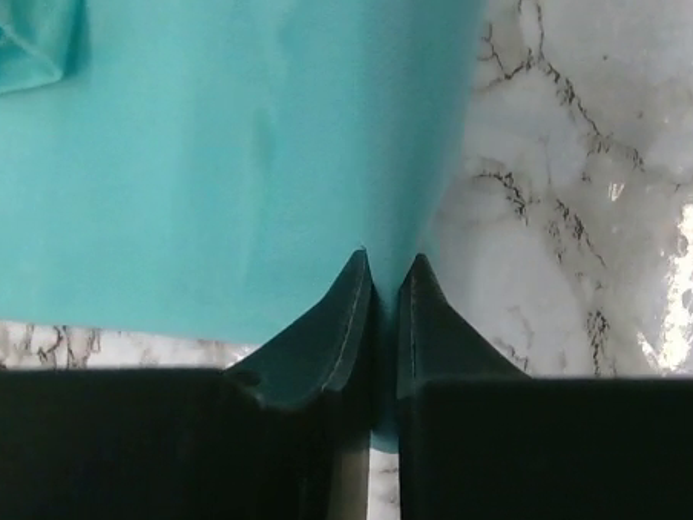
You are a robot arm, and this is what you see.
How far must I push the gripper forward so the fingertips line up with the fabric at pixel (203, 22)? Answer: About 81 mm
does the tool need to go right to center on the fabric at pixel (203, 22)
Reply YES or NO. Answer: NO
